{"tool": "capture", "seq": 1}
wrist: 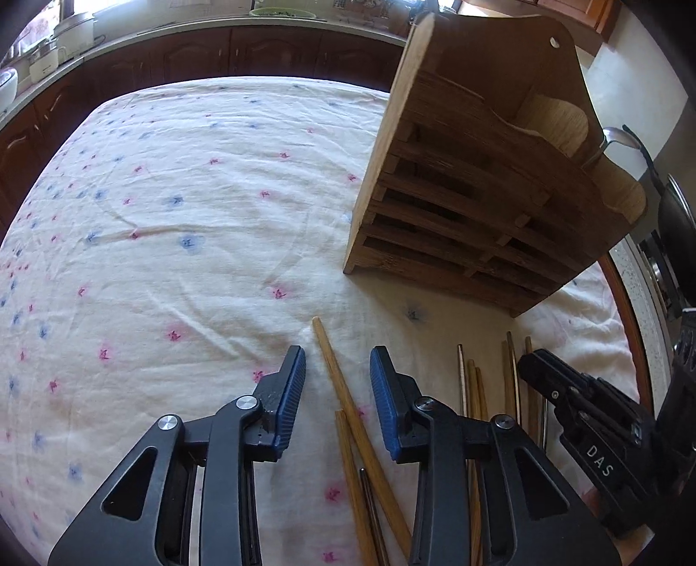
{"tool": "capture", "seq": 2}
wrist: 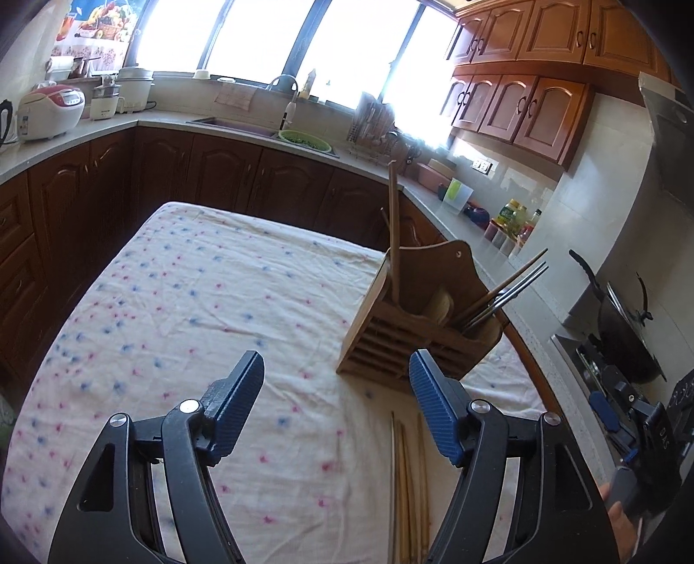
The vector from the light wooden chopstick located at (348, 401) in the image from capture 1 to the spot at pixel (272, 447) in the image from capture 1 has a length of 58 mm.
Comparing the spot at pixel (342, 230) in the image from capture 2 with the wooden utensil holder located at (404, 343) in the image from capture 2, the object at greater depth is the spot at pixel (342, 230) in the image from capture 2.
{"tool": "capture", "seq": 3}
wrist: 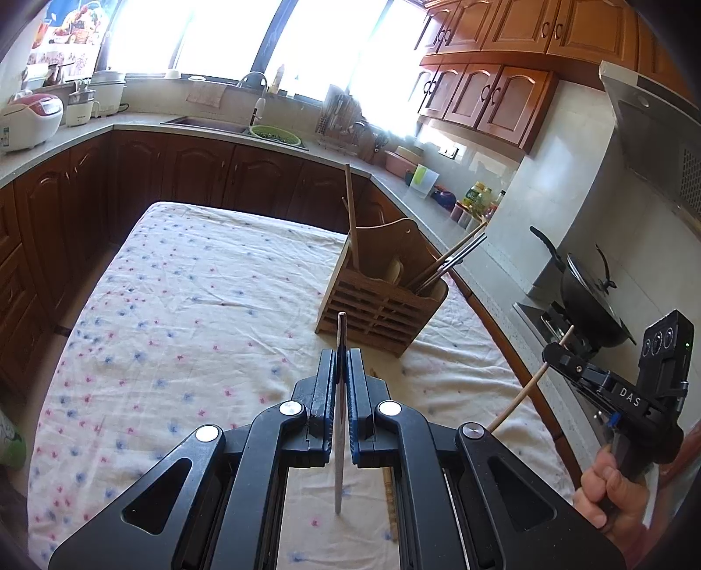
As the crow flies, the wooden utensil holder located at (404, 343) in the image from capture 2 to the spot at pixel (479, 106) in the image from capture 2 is 1539 mm.
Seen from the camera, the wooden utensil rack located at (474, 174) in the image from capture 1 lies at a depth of 88 mm.
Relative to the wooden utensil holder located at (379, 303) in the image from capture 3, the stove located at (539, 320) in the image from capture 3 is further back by 262 mm.
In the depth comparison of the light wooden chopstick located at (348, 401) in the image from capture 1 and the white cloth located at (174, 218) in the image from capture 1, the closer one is the light wooden chopstick.
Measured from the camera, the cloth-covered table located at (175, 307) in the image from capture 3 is 317 mm away.
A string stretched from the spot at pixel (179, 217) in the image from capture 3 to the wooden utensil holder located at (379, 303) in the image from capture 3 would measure 439 mm.
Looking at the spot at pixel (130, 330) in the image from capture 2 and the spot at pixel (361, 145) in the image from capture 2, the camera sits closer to the spot at pixel (130, 330) in the image from capture 2.
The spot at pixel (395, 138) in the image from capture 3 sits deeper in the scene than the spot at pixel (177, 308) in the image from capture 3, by 1408 mm.
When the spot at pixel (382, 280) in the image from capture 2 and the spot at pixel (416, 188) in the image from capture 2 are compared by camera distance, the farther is the spot at pixel (416, 188) in the image from capture 2.
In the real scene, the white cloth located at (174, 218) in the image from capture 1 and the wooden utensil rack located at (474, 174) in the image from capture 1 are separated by 170 mm, point to point.
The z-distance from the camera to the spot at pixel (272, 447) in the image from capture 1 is 67 mm.
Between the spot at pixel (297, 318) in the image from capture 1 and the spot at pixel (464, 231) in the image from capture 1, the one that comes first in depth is the spot at pixel (464, 231) in the image from capture 1.
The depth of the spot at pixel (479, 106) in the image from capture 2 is 1093 mm.
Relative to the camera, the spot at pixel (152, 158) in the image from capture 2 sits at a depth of 1009 mm.
